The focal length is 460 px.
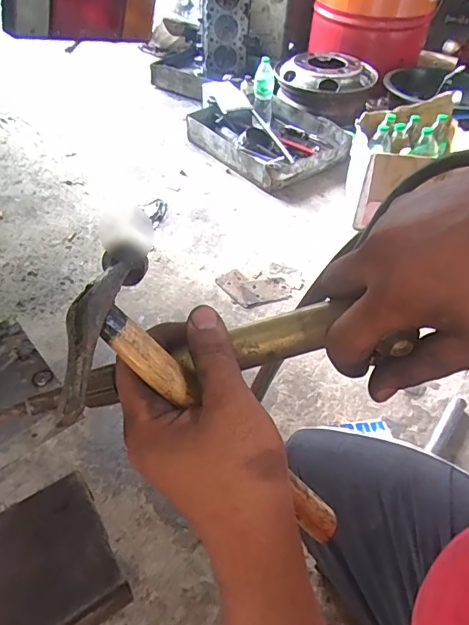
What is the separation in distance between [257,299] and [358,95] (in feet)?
3.071

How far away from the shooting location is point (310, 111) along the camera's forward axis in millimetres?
1634

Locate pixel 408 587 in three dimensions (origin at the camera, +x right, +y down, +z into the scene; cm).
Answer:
(18.8, 29.7, 51.1)

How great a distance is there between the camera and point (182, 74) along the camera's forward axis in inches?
70.19

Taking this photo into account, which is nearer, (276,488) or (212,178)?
(276,488)

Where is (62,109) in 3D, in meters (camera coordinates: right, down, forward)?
(-0.702, -0.832, 1.810)

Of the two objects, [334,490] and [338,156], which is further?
[338,156]

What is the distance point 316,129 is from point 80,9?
0.984 m

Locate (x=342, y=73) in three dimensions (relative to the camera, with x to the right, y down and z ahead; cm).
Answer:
(38.1, -84.5, 158.1)

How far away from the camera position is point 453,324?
0.222 meters

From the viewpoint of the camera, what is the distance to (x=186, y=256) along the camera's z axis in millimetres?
1269

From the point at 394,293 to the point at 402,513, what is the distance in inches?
16.87

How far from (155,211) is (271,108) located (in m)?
0.646

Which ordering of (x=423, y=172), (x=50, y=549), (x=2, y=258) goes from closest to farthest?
(x=50, y=549), (x=423, y=172), (x=2, y=258)

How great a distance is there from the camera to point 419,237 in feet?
0.740

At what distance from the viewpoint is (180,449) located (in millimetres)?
240

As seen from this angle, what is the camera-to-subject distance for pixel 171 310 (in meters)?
1.145

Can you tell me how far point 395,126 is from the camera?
49.49 inches

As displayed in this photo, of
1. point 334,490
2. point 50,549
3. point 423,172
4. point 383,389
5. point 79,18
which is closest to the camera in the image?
point 383,389

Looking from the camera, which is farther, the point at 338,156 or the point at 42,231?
the point at 338,156

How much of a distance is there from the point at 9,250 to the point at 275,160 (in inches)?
34.16

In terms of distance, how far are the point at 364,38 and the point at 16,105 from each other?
142.9 centimetres

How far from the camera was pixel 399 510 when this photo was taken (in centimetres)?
55.5
